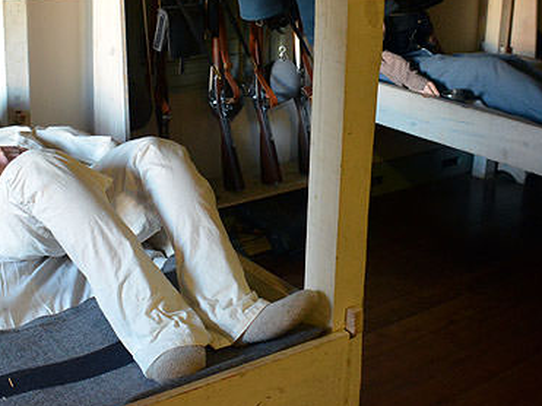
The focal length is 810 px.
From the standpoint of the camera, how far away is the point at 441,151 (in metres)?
3.61

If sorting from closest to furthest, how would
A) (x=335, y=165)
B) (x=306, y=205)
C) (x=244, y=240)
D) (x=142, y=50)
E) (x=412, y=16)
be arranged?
(x=335, y=165), (x=306, y=205), (x=244, y=240), (x=142, y=50), (x=412, y=16)

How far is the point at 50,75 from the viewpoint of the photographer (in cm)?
223

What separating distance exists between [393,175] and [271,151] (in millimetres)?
1113

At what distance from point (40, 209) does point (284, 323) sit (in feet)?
1.83

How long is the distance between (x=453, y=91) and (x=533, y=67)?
0.35 m

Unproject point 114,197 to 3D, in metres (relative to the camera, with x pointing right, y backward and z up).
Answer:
(-0.34, -1.76, 0.01)

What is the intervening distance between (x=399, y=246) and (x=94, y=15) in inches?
65.8

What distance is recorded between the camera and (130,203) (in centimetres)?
175

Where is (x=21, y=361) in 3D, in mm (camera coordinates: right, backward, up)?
(-452, -1456, -286)

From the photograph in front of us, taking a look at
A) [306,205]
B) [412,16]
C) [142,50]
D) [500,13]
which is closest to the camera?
[306,205]

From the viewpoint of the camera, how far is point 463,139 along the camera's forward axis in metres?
3.12

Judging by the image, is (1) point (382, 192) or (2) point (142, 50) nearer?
(2) point (142, 50)

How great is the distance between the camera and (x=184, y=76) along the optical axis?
250 centimetres

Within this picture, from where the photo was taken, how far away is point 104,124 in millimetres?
2197

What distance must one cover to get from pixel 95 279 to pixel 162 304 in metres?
0.14

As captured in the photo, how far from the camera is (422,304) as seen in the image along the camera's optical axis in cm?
282

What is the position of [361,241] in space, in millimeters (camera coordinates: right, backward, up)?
(143, -1306, -60)

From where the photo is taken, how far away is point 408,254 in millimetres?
3149

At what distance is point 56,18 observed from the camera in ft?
6.99

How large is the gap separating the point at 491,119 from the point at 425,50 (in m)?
0.45

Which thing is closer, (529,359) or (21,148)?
(21,148)

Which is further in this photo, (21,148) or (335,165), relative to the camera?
(21,148)
